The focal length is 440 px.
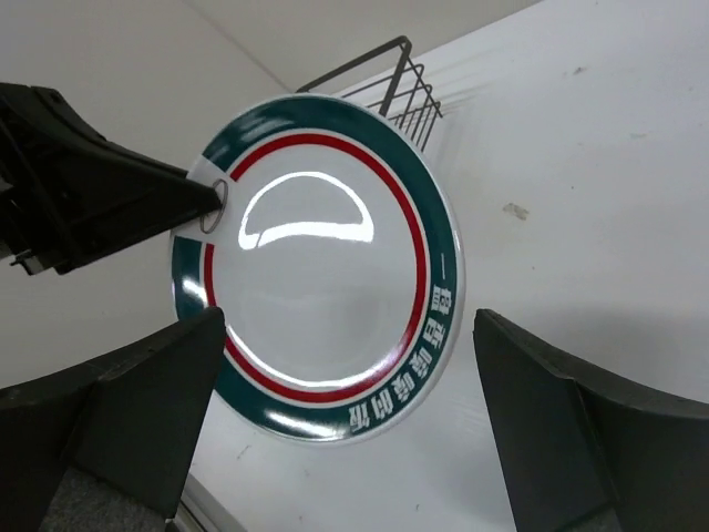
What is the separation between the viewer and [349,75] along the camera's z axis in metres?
0.792

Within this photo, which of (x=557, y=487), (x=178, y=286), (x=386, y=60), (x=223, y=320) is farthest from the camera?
(x=386, y=60)

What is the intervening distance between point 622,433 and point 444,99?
58.0 centimetres

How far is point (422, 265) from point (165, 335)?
11.7 cm

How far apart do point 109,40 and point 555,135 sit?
685 mm

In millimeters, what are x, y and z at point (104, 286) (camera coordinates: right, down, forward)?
(-412, 38, 685)

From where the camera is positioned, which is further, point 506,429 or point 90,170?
point 90,170

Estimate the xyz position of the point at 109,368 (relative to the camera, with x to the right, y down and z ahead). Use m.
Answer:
(-0.053, 0.022, 0.090)

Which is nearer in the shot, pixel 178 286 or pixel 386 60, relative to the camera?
pixel 178 286

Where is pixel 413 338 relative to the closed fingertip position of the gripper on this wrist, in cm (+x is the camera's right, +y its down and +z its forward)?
(2.9, 1.6, 5.0)

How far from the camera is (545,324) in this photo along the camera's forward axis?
344 mm

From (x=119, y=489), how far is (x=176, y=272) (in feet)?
0.628

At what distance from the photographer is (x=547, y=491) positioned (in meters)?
0.089

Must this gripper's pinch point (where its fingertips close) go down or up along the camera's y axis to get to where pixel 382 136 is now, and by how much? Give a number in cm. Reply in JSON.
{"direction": "up", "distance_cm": 7.7}

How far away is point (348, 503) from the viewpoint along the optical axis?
393 mm

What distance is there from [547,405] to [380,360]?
124 mm

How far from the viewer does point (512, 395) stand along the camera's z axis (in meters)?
0.110

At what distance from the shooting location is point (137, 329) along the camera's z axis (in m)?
0.717

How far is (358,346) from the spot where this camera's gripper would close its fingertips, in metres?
0.070

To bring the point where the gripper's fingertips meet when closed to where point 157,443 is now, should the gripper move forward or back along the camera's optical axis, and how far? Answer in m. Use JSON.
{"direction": "back", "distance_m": 0.047}

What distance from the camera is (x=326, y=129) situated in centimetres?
21.8

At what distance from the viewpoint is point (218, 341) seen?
0.145 metres

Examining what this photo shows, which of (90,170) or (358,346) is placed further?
(90,170)

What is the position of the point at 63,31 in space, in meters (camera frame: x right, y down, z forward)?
(-0.449, -0.346, 0.643)

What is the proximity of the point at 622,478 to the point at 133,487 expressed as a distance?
93mm

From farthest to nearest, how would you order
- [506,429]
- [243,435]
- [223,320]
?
[243,435]
[223,320]
[506,429]

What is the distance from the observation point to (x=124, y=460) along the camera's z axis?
8.8 cm
